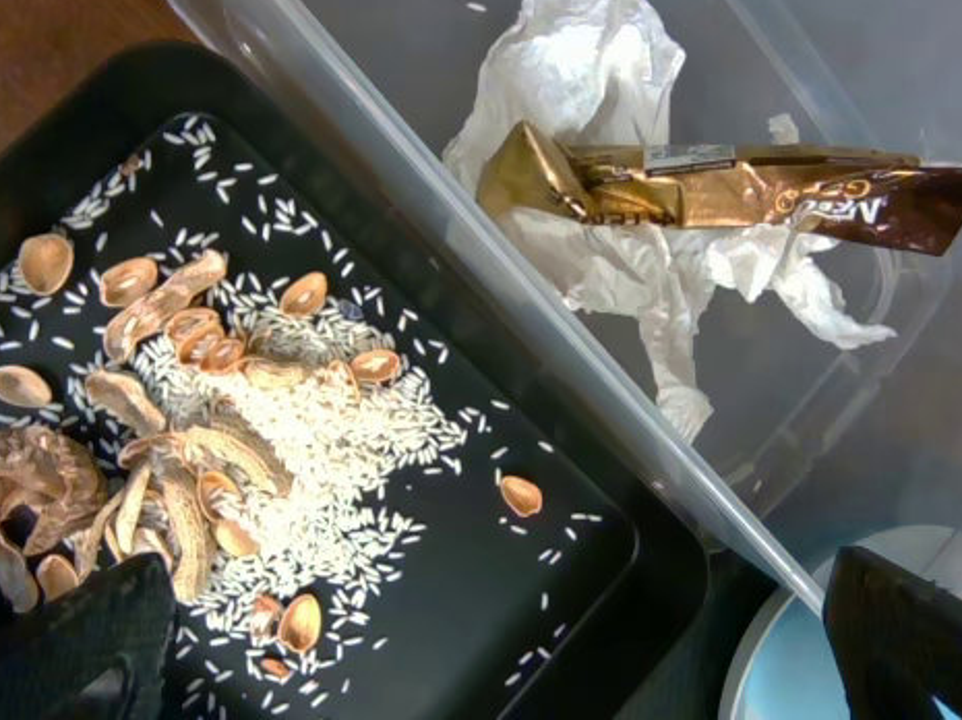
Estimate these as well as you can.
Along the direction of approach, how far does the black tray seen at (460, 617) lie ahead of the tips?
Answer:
125 mm.
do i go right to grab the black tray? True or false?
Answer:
False.
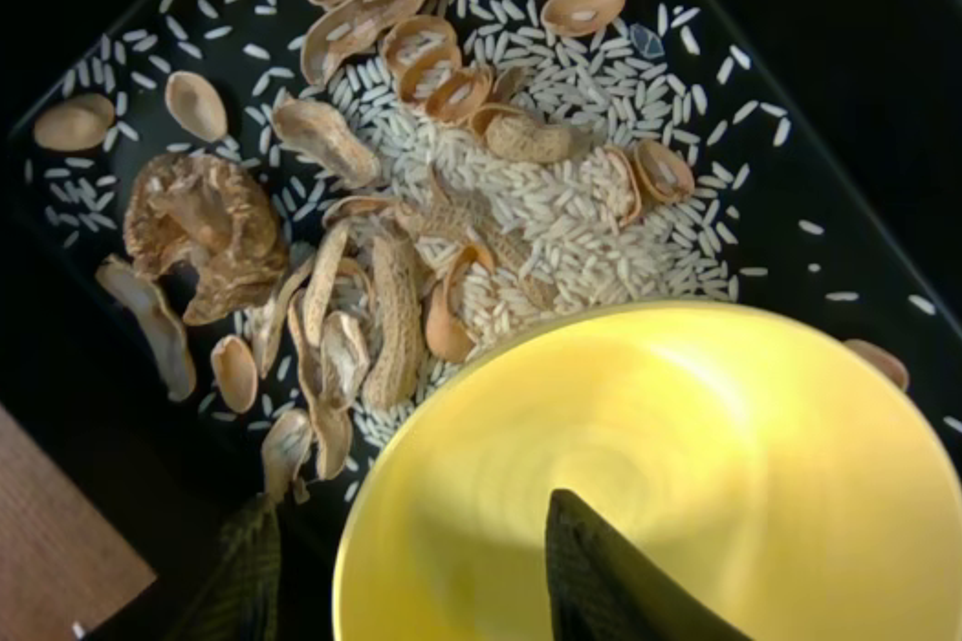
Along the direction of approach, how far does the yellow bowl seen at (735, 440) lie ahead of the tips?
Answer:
46 mm.
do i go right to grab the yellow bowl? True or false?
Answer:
True.
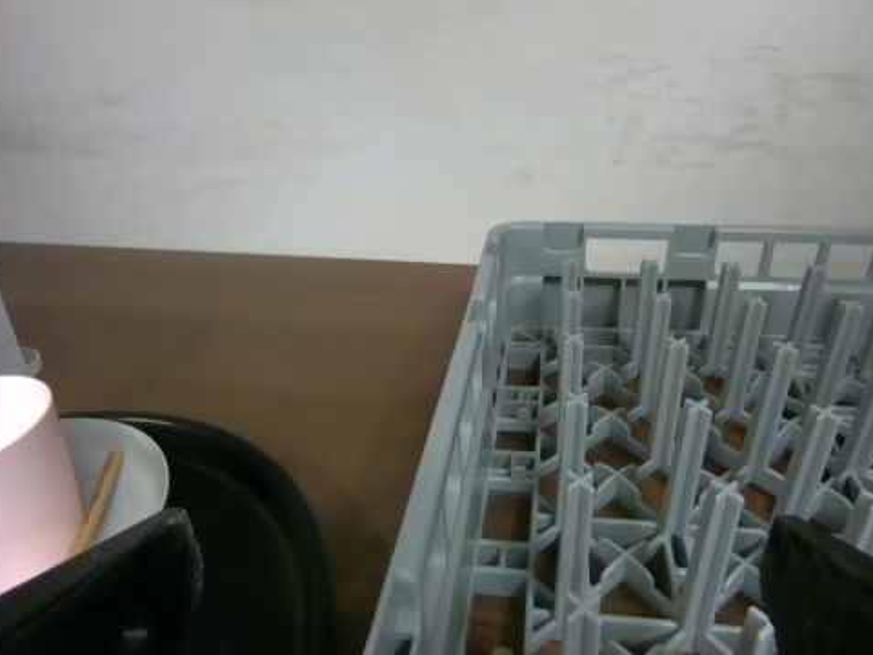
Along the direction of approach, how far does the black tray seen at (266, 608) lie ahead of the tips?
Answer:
125 mm.
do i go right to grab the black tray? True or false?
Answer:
False.
